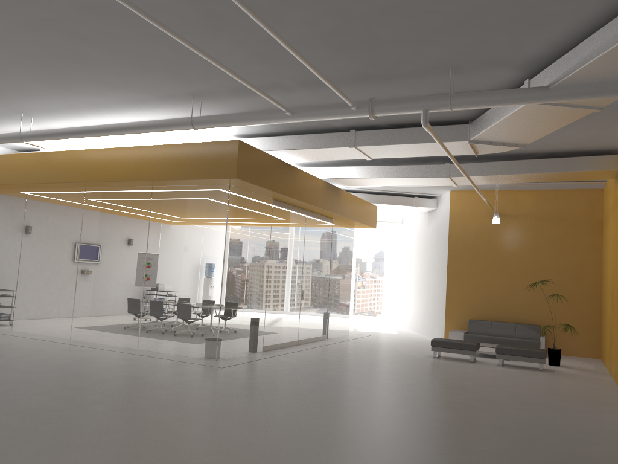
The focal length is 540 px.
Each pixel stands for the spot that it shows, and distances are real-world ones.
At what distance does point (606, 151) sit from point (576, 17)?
19.6 feet

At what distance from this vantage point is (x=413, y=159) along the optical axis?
12.3 metres

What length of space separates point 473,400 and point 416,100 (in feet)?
14.4

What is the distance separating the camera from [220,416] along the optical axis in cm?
606

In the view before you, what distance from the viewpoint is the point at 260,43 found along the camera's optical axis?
22.0 feet

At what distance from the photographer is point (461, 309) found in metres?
15.5

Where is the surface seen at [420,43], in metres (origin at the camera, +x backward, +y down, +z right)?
(-6.41, -2.26, 1.33)

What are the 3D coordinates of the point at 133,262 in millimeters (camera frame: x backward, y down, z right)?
(-10920, 622, -3577)

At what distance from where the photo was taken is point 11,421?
538cm

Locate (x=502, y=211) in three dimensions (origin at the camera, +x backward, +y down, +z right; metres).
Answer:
(-15.36, -0.60, 5.55)

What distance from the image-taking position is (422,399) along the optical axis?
7.64m

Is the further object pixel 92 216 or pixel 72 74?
pixel 92 216

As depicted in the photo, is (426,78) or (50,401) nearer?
(50,401)

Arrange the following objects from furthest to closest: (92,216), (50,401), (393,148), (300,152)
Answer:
1. (92,216)
2. (300,152)
3. (393,148)
4. (50,401)

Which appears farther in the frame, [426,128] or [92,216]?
[92,216]

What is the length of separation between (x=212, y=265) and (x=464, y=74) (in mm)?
5578

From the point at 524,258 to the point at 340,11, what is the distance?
1128 cm

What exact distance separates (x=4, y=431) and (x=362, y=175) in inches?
362

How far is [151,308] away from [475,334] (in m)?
8.53

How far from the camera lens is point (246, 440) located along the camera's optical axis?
5263 mm

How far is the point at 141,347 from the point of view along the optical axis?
10.6 m

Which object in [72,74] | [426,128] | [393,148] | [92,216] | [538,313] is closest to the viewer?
[426,128]

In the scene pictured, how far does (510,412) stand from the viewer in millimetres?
7202
